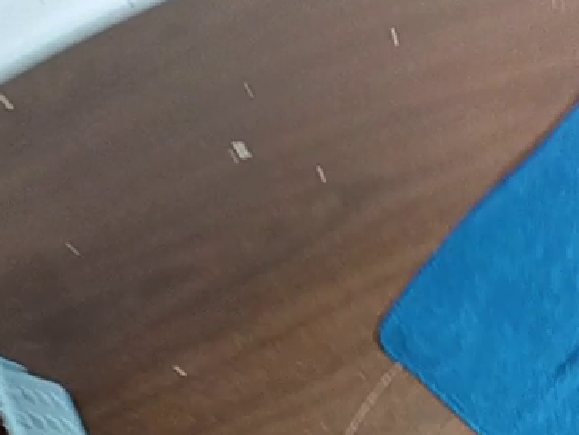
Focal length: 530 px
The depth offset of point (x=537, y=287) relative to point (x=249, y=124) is -6.7 cm.
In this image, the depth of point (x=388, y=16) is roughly 37.3 cm.
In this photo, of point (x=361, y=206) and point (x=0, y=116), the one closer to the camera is point (x=361, y=206).
